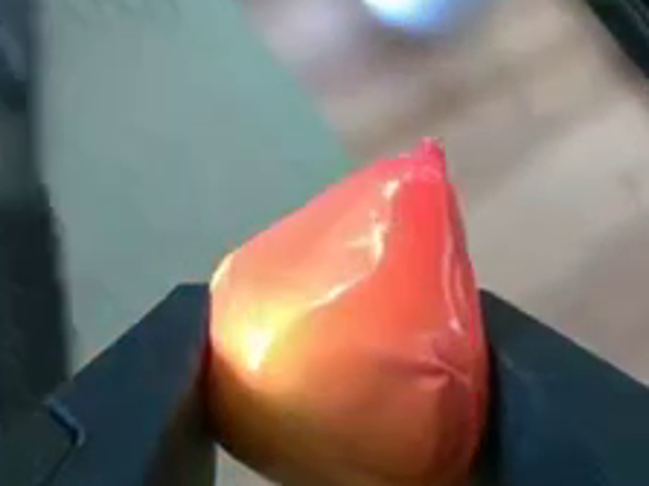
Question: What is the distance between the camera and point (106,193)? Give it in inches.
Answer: Approx. 9.7 in

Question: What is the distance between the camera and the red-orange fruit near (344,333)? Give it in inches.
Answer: Approx. 3.4 in

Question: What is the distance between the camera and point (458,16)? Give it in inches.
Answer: Approx. 21.5 in

